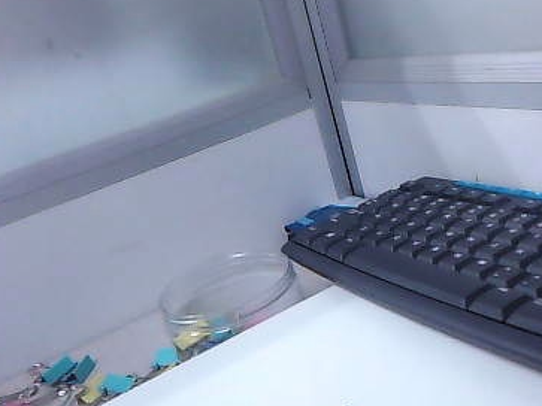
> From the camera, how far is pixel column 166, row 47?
61 centimetres
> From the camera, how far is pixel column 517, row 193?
46 centimetres
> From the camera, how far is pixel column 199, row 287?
53 centimetres
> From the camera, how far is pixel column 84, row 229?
59 centimetres
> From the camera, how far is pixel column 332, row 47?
63 centimetres
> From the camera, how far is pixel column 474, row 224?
42 centimetres
